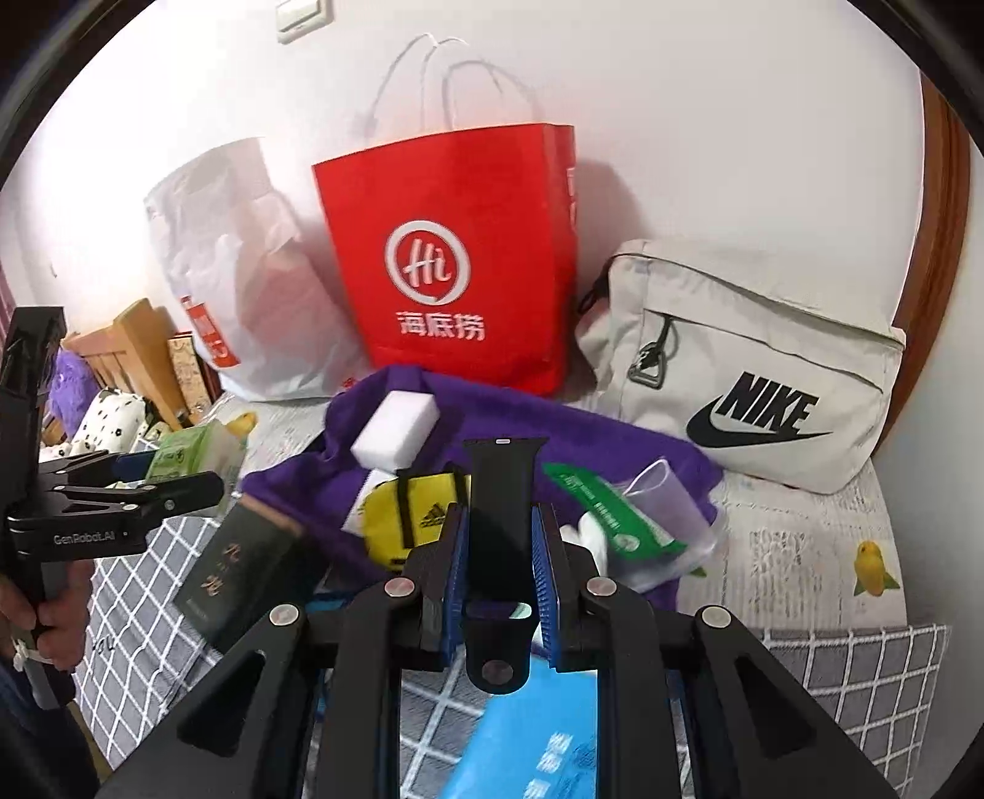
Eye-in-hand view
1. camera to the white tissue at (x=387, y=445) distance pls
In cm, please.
32.2 cm
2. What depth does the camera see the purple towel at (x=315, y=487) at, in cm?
32.5 cm
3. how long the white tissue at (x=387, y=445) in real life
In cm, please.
8.5 cm
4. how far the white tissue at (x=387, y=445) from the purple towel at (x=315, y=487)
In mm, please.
87 mm
